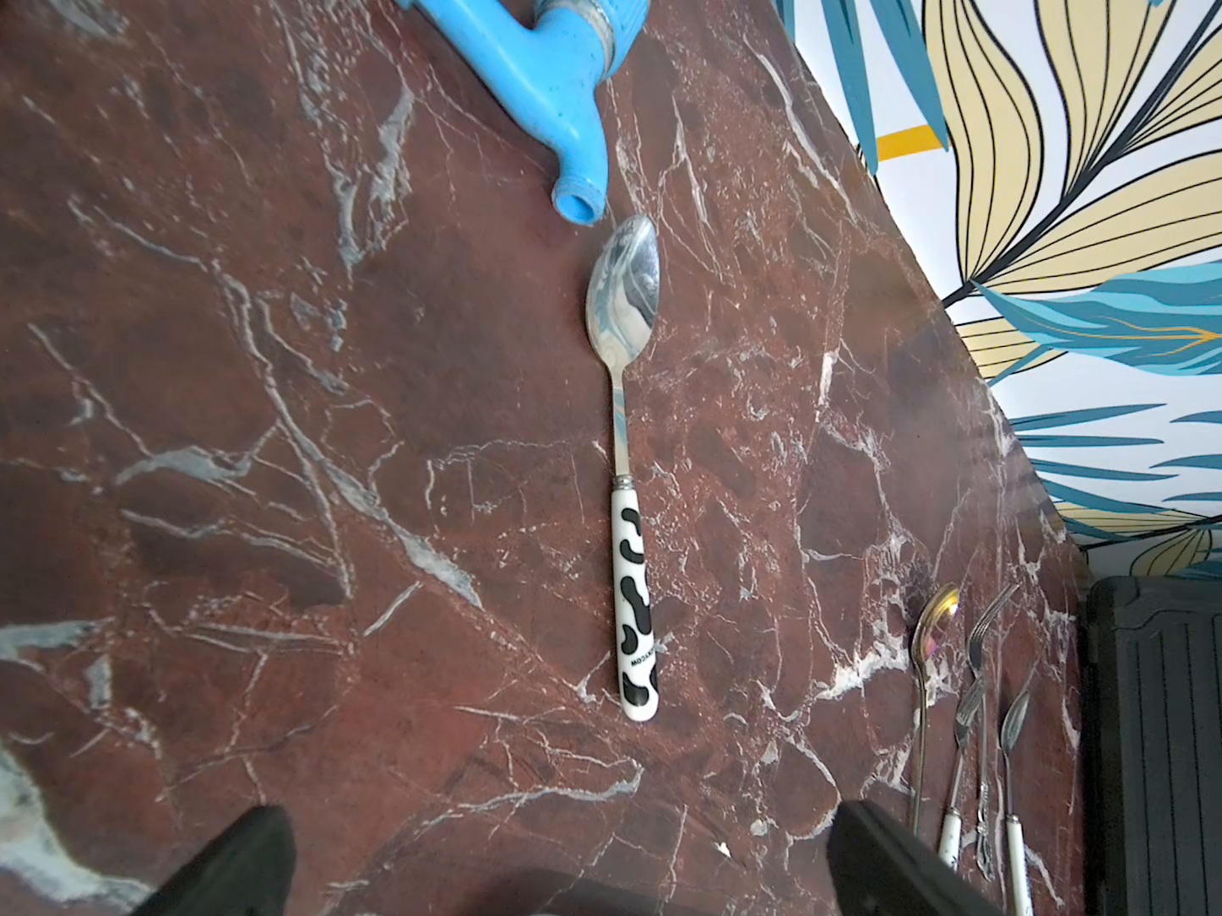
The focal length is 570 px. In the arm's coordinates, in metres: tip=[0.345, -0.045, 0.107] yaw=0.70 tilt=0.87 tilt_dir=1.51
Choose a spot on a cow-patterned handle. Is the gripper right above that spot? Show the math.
Cow-patterned handle: pixel (632, 593)
Where the gripper would land: (363, 721)
Error right in the image ≈ 0.096 m
Error up in the image ≈ 0.033 m
Image right, in the arm's axes = (cos(yaw), sin(yaw)) = (cos(0.70), sin(0.70)) = (0.765, 0.644)
Image up, in the arm's axes = (-sin(yaw), cos(yaw)) = (-0.644, 0.765)
Move = error right × image right + error up × image up = 0.096 × (0.765, 0.644) + 0.033 × (-0.644, 0.765) = (0.052, 0.087) m
Target = tip + move = (0.345, -0.045) + (0.052, 0.087) = (0.397, 0.042) m
Length of the move = √(0.052² + 0.087²) = 0.101 m
Lined up (within 0.02 m)? 0.101 ≥ 0.02, so no
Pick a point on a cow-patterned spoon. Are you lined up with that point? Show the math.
Cow-patterned spoon: pixel (621, 304)
Where the gripper would land: (363, 721)
Error right in the image ≈ 0.086 m
Error up in the image ≈ 0.137 m
Image right, in the arm's axes = (cos(yaw), sin(yaw)) = (cos(0.70), sin(0.70)) = (0.765, 0.644)
Image up, in the arm's axes = (-sin(yaw), cos(yaw)) = (-0.644, 0.765)
Move = error right × image right + error up × image up = 0.086 × (0.765, 0.644) + 0.137 × (-0.644, 0.765) = (-0.022, 0.160) m
Target = tip + move = (0.345, -0.045) + (-0.022, 0.160) = (0.323, 0.115) m
Length of the move = √((-0.022)² + 0.160²) = 0.162 m
Lined up (within 0.02 m)? 0.162 ≥ 0.02, so no
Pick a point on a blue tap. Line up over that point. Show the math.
Blue tap: pixel (541, 68)
Where the gripper would land: (363, 721)
Error right in the image ≈ 0.044 m
Error up in the image ≈ 0.201 m
Image right, in the arm's axes = (cos(yaw), sin(yaw)) = (cos(0.70), sin(0.70)) = (0.765, 0.644)
Image up, in the arm's axes = (-sin(yaw), cos(yaw)) = (-0.644, 0.765)
Move = error right × image right + error up × image up = 0.044 × (0.765, 0.644) + 0.201 × (-0.644, 0.765) = (-0.096, 0.182) m
Target = tip + move = (0.345, -0.045) + (-0.096, 0.182) = (0.249, 0.137) m
Length of the move = √((-0.096)² + 0.182²) = 0.206 m
Already lined up (within 0.02 m)? 0.206 ≥ 0.02, so no
